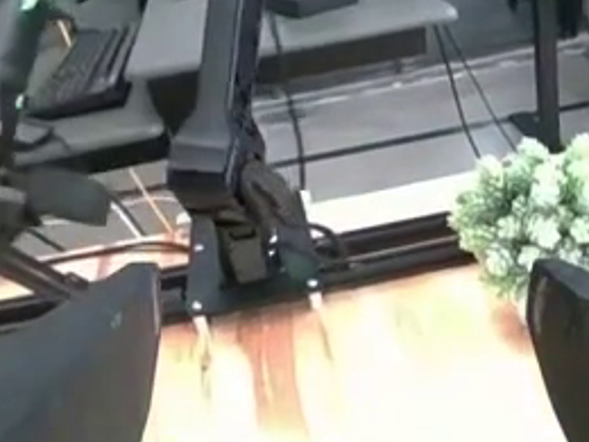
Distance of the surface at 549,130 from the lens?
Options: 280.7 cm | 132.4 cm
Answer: 280.7 cm
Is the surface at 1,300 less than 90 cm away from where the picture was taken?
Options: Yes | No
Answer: Yes
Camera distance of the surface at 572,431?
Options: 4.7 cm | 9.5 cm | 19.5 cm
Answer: 9.5 cm
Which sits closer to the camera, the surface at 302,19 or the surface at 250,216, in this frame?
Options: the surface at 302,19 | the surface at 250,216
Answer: the surface at 250,216
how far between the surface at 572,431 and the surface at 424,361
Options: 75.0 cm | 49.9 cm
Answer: 49.9 cm
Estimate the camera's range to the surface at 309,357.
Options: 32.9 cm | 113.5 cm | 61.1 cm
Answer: 61.1 cm
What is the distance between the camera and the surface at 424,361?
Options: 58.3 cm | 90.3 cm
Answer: 58.3 cm
